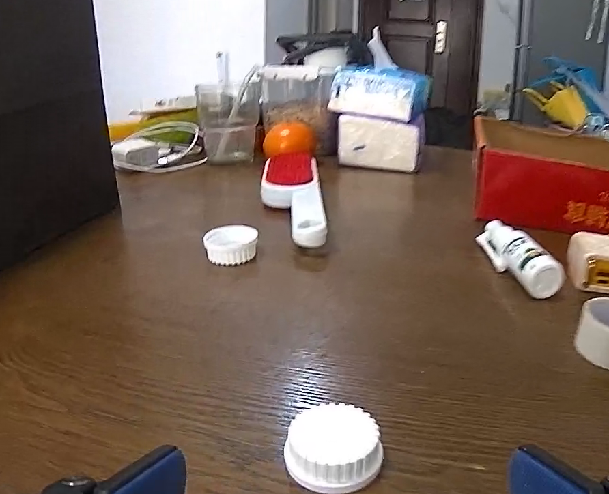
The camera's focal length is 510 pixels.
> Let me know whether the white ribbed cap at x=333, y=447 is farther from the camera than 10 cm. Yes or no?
yes
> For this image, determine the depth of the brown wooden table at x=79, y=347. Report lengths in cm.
28.6 cm
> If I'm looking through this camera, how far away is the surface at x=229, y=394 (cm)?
24.6 cm
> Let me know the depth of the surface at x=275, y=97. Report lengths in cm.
68.7 cm
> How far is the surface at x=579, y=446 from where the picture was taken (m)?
0.200 m
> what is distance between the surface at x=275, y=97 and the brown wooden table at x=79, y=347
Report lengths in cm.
48.9 cm
